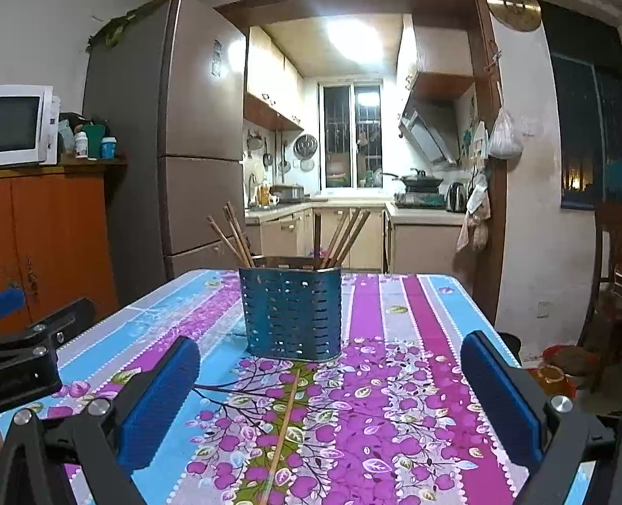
Find the depth of the spot at pixel column 285, row 402. (in feet) Number only. -> 1.2
Work out how far the spot at pixel column 285, row 402 is from the spot at pixel column 258, row 137. (in feet) Number only. -> 10.4
Can you tell me whether the spot at pixel column 540, row 370 or the spot at pixel column 315, row 16 is closer to the camera? -> spot at pixel column 540, row 370
What's the straight distance from the spot at pixel column 315, row 16 over to the spot at pixel column 482, row 176, in feet? Number only. -> 4.6
From the camera, how far is the spot at pixel column 360, row 197, in feet? Number only. -> 11.6
distance from camera to the spot at pixel column 539, row 42, in feet? Number only. -> 3.6
